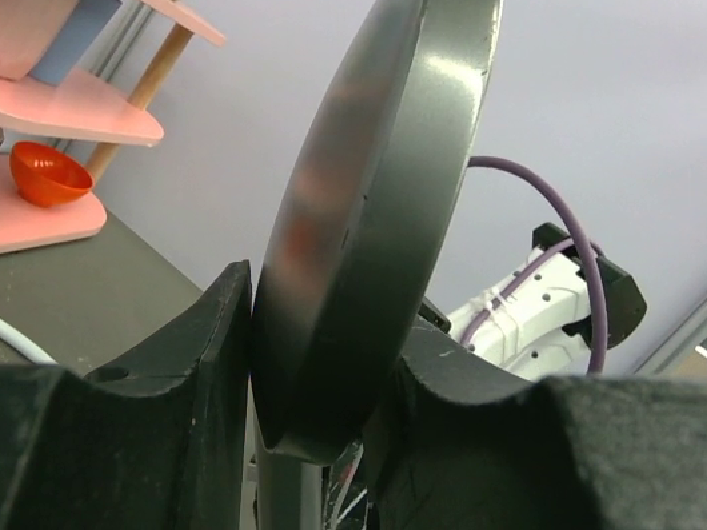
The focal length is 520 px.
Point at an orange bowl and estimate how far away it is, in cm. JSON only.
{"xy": [46, 172], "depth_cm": 72.9}
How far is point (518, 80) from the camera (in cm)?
78.4
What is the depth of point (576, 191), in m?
0.779
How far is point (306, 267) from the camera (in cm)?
8.4
